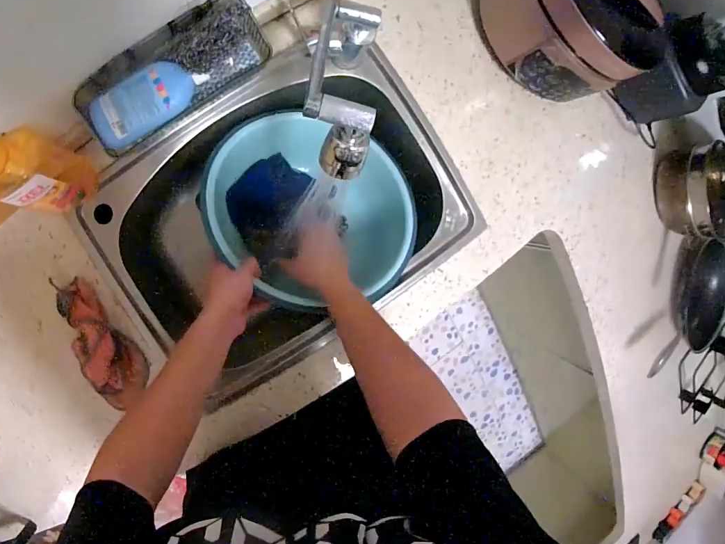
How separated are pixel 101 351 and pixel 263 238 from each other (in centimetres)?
32.5

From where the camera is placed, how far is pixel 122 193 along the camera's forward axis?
0.561 m

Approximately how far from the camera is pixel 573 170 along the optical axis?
0.755 metres

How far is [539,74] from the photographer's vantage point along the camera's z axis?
589 mm

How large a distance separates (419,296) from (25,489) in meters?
0.811

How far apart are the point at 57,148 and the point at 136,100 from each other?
0.166 metres

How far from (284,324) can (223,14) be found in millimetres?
424

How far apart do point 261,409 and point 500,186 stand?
53.8 centimetres

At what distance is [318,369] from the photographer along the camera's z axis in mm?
662

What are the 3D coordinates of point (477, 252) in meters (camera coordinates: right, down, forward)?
(0.196, -0.029, 0.704)

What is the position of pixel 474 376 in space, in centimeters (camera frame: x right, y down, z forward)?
(45.9, 41.2, 163.9)

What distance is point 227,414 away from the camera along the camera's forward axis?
2.062ft

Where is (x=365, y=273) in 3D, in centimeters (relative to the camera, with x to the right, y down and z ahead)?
(0.5, 0.3, 73.7)

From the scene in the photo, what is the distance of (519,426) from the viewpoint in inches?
67.10

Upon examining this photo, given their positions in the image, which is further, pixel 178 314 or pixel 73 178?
pixel 178 314

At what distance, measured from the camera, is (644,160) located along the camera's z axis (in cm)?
78.2

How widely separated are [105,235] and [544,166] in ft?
2.493

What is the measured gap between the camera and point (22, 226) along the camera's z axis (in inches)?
19.84

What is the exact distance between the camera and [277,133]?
2.369 ft
